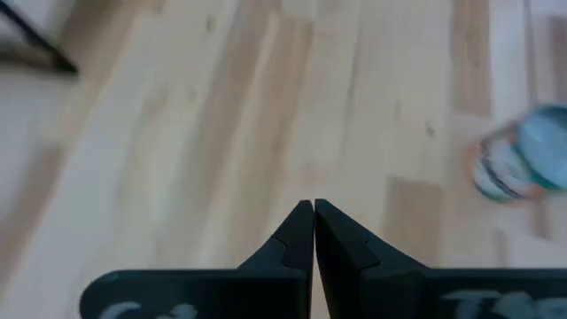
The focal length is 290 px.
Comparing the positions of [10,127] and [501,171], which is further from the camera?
[10,127]

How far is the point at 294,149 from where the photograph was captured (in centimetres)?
24.1

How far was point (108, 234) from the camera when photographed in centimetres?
21.8

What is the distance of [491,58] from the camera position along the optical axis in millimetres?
276

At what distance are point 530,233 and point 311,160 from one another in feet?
0.597

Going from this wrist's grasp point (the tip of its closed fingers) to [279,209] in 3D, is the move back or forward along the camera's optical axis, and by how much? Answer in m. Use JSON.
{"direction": "forward", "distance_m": 0.117}

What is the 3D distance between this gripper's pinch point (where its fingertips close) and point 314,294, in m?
0.126

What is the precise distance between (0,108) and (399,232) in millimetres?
349

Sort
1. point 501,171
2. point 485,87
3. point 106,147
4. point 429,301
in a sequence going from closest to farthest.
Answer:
point 429,301, point 501,171, point 106,147, point 485,87

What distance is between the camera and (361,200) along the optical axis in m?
0.230

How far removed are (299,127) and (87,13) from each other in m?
0.239

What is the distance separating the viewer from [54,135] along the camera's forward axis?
23.9cm

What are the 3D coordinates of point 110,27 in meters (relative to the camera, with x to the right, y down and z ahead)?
(-0.170, -0.129, 0.274)

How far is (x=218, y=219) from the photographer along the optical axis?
0.731 feet

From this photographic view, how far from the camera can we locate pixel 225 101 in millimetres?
253

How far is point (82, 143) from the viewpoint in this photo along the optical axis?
23.7 centimetres

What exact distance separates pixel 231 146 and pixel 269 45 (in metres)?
0.107

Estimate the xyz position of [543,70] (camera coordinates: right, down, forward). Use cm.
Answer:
(24.7, -8.8, 27.3)

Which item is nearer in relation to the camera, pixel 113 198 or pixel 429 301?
pixel 429 301

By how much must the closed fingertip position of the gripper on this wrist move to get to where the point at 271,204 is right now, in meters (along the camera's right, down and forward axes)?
(-0.022, 0.014, 0.118)

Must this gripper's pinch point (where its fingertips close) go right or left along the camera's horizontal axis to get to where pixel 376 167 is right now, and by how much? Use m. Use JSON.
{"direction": "right", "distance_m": 0.065}

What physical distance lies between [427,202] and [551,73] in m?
0.187

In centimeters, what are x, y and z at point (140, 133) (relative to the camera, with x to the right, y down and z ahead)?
(-12.3, -2.4, 24.2)

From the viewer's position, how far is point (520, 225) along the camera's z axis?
22.6 centimetres

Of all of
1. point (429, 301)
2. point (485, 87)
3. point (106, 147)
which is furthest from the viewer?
point (485, 87)

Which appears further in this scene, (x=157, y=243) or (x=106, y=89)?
(x=106, y=89)

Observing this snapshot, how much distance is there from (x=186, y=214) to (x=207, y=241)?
0.027 meters
